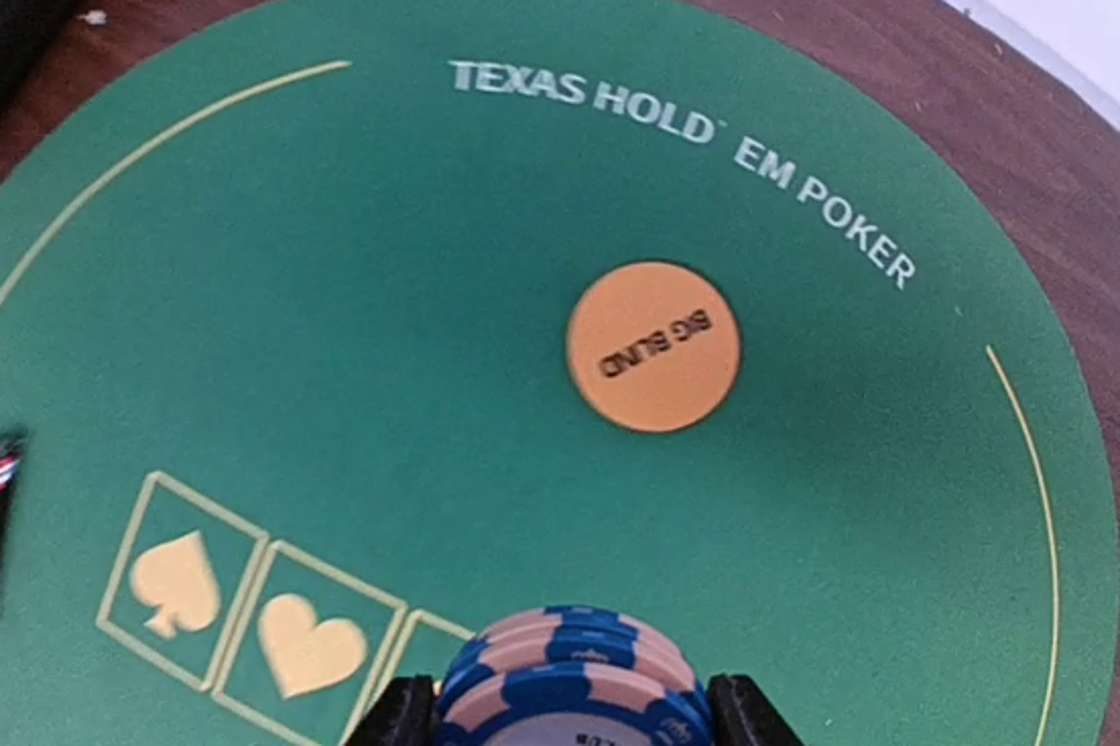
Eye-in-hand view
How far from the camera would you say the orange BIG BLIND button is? 7.7 inches.
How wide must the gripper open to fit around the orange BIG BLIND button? 2.0 inches.
